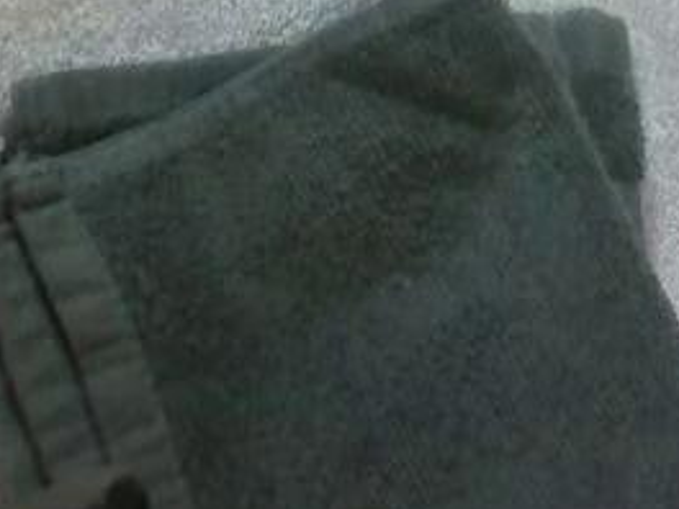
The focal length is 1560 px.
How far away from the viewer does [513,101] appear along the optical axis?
14.46 inches

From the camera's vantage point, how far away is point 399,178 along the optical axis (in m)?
0.365

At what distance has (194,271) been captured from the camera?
1.215 feet

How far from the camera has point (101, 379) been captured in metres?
0.360

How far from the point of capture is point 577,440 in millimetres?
339

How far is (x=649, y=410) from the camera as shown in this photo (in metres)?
0.341

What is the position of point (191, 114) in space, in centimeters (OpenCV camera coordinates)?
(-3.5, -3.4, 38.3)

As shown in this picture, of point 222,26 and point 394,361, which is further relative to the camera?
point 222,26

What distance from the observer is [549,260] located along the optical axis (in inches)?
13.95

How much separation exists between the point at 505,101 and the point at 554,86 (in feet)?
0.044

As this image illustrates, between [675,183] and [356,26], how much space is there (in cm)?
10.4

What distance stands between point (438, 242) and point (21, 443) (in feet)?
0.334

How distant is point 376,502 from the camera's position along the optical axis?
1.121 ft

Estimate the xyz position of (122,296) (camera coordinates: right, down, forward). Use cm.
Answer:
(-4.9, 0.9, 36.6)

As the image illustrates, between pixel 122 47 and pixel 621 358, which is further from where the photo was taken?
pixel 122 47

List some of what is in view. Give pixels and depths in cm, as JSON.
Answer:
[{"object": "towel", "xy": [356, 340], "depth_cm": 36.0}]

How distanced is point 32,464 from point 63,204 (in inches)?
2.33
